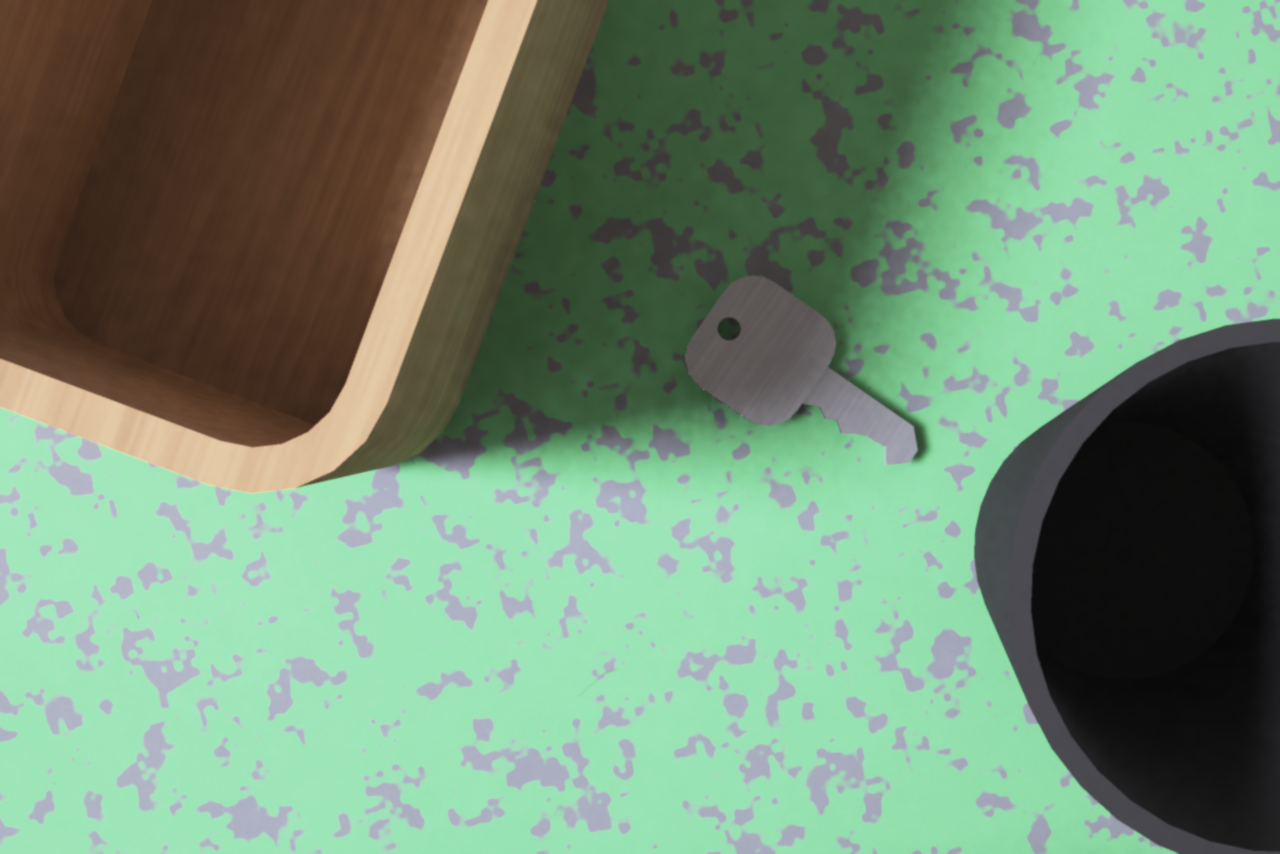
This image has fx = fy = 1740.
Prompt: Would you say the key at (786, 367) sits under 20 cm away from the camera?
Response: No.

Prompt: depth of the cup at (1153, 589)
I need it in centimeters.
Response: 29.8 cm.

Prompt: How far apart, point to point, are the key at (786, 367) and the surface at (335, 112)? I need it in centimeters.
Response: 8.9 cm.

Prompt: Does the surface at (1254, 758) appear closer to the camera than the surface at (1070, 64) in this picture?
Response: Yes.

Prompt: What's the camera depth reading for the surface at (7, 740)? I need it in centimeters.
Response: 30.3 cm.

